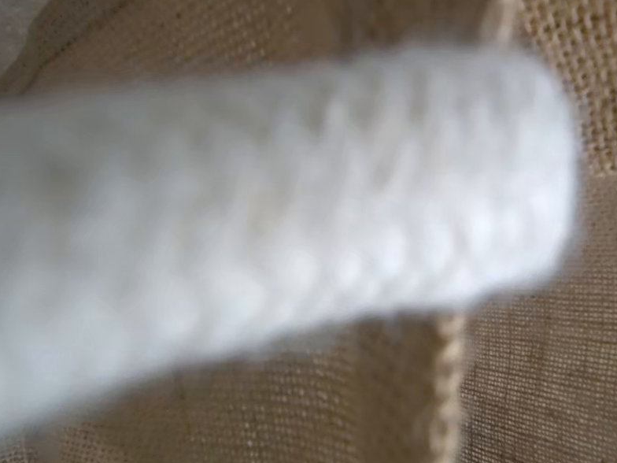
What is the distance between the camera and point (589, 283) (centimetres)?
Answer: 20.9 centimetres or so.
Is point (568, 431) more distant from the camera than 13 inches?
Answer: No.
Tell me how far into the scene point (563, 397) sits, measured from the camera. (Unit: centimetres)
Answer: Approximately 21.0 centimetres.
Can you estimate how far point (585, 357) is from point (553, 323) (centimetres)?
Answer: ~2.0 centimetres
